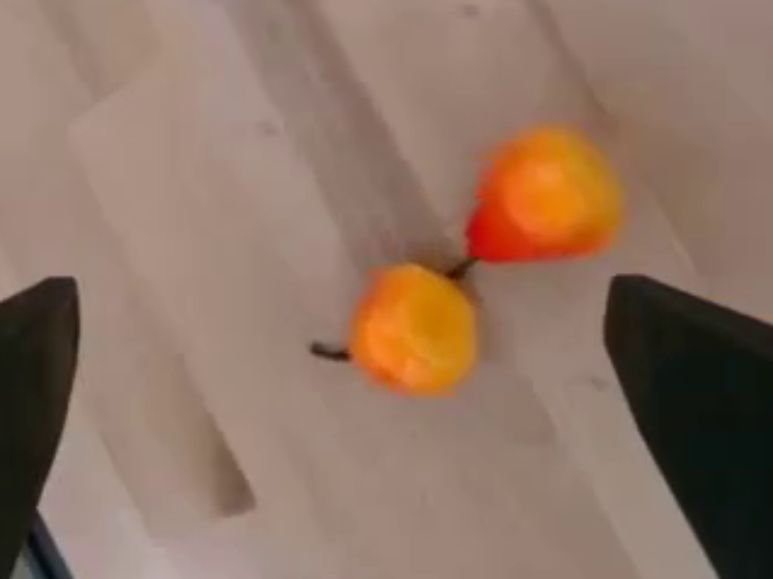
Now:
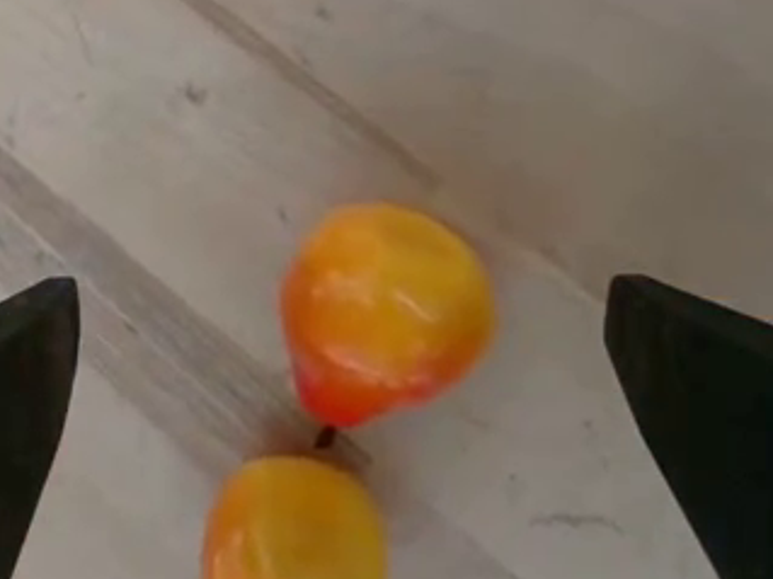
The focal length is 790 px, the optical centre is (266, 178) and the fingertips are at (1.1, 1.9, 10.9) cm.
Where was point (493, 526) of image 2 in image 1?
[546, 378]
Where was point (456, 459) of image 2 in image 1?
[539, 319]
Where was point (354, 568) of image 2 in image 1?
[455, 351]
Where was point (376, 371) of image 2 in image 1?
[535, 229]
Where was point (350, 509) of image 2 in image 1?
[458, 320]
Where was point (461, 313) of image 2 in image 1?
[596, 218]
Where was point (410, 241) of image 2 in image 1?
[586, 160]
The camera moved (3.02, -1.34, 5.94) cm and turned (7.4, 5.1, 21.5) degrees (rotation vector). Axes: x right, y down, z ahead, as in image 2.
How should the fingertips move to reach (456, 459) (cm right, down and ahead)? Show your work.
In image 1: (539, 319)
Lens distortion: small
Without the rotation = (539, 319) rotated by (-7.4, -5.1, -21.5) degrees = (520, 321)
Disparity in y = 321 - 459 = -138 px
Pixels from centre = 321 - 178 = 143 px
Depth = (focal length · move down - pixels from centre · move ahead) / disparity = (790 · (-1.34) - 143 · 5.94) / (-138) = (-1058.6 - 849.42) / (-138) = -1908.02 / (-138) = 13.8 cm
Right of the camera = (x - centre x) · depth / focal length = (456 - 266) · 13.8 / 790 = 3.3 cm
Down from the camera = (y - centre y) · depth / focal length = (459 - 178) · 13.8 / 790 = 4.9 cm
From the fingertips = (right, down, depth) - fingertips = (3.3, 4.9, 13.8) - (1.1, 1.9, 10.9) = (2.2, 3.0, 2.9) cm
Is that point where the fingertips would close? no
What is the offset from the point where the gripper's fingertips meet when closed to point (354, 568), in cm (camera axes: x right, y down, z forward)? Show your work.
In image 1: (455, 351)
Lens distortion: small
Without the rotation = (455, 351) rotated by (-7.4, -5.1, -21.5) degrees = (458, 384)
Disparity in y = 384 - 568 = -184 px
Pixels from centre = 384 - 178 = 206 px
Depth = (focal length · move down - pixels from centre · move ahead) / disparity = (790 · (-1.34) - 206 · 5.94) / (-184) = (-1058.6 - 1223.64) / (-184) = -2282.24 / (-184) = 12.4 cm
Right of the camera = (x - centre x) · depth / focal length = (354 - 266) · 12.4 / 790 = 1.4 cm
Down from the camera = (y - centre y) · depth / focal length = (568 - 178) · 12.4 / 790 = 6.1 cm
From the fingertips = (right, down, depth) - fingertips = (1.4, 6.1, 12.4) - (1.1, 1.9, 10.9) = (0.3, 4.2, 1.5) cm
Is that point where the fingertips would close? no
